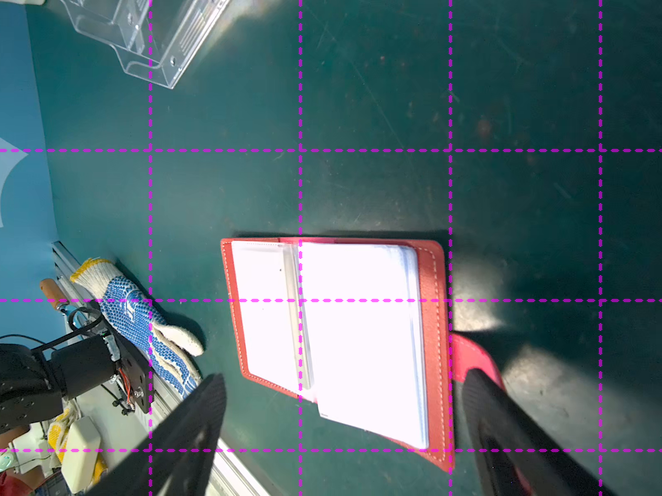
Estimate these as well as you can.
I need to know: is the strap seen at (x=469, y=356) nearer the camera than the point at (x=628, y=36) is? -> No
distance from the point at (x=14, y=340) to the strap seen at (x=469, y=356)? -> About 0.815 m
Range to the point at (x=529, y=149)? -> About 0.098 m
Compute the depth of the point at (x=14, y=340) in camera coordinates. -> About 0.552 m
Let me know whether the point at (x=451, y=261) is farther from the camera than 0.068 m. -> Yes
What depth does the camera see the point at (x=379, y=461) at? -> About 0.167 m
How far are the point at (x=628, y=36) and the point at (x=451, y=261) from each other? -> About 0.084 m
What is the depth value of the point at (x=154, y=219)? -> About 0.275 m
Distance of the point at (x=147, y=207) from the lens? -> About 0.281 m
